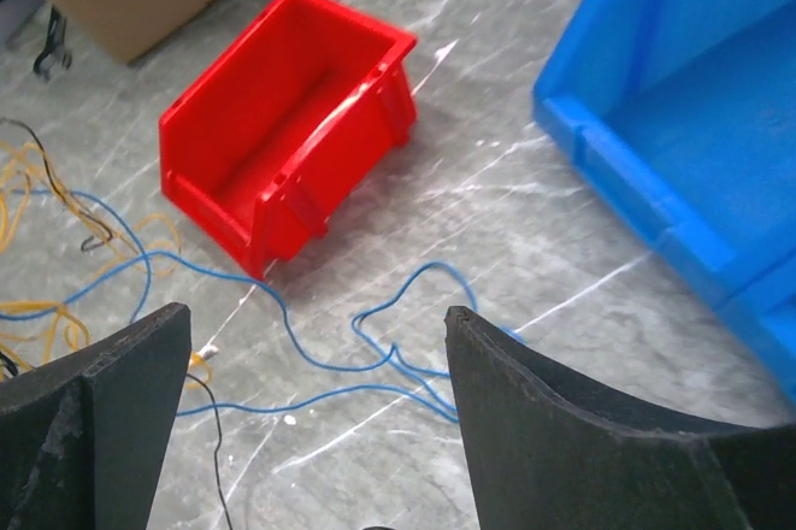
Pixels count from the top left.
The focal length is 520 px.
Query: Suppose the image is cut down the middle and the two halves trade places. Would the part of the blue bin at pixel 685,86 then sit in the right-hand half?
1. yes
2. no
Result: 2.
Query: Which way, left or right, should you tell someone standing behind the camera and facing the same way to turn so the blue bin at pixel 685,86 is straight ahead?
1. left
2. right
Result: 2.
